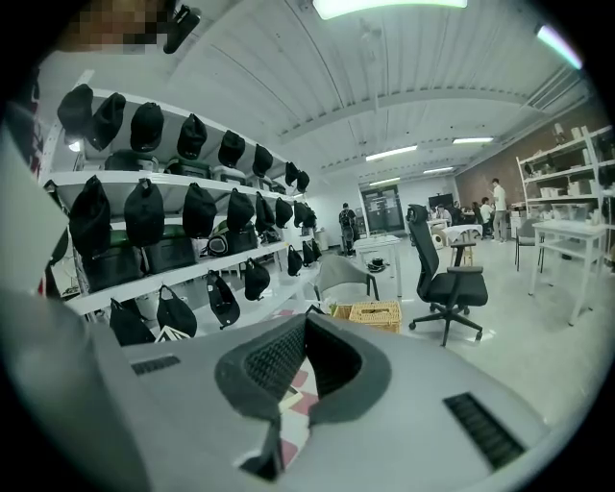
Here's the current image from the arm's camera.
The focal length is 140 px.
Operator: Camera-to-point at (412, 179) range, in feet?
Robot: 12.6 feet
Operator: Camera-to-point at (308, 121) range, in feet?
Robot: 6.4 feet
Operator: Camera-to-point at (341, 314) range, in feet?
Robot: 1.8 feet
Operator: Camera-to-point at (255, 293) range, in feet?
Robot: 2.5 feet
